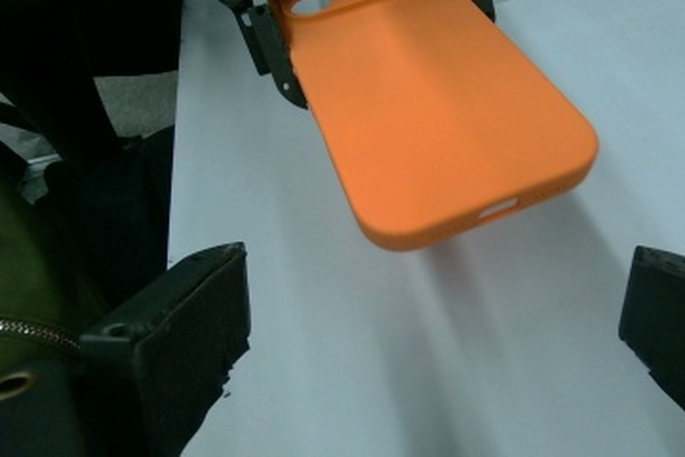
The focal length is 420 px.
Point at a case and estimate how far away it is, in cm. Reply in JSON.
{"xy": [436, 122], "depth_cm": 13.7}
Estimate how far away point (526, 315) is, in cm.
17.3
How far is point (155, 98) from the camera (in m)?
1.225
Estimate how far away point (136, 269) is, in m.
0.298
